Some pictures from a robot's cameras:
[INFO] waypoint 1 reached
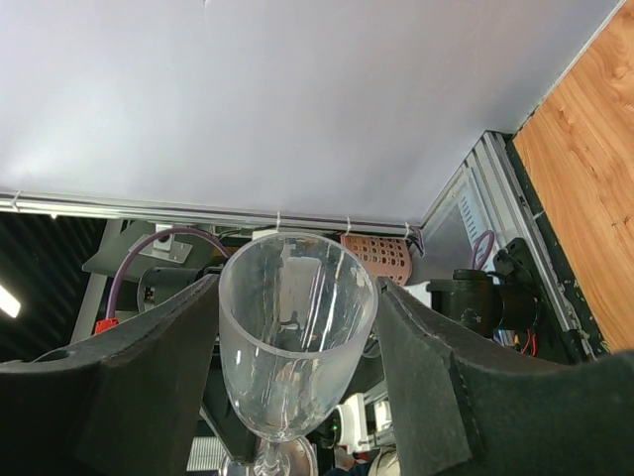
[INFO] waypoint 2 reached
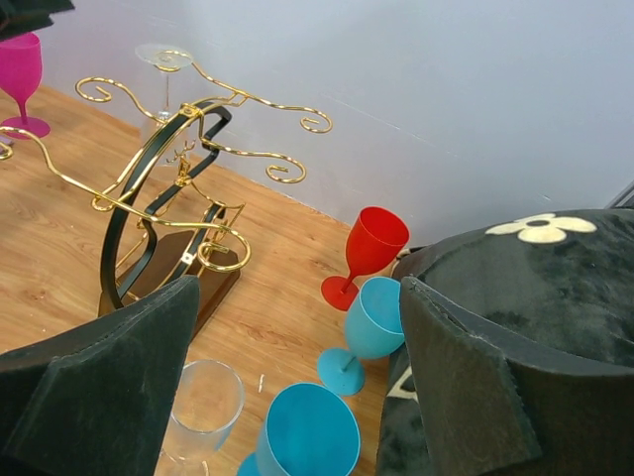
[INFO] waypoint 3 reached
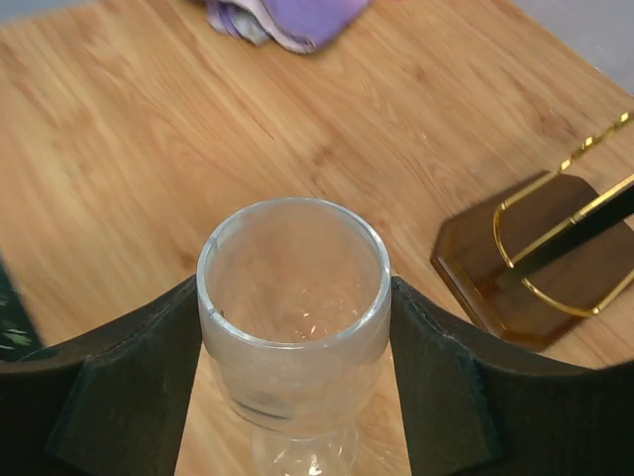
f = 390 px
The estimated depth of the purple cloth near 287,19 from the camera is 43.9 cm.
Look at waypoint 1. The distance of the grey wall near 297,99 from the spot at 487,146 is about 33.8 cm.
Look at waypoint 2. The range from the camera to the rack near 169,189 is 42.7 cm.
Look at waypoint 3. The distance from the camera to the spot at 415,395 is 10.7 cm.
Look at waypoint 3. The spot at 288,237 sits 14.4 cm from the camera.
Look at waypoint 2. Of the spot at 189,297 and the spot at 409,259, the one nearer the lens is the spot at 189,297.
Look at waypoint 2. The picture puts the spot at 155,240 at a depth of 42.4 cm.
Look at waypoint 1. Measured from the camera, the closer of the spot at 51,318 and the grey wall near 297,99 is the grey wall near 297,99.
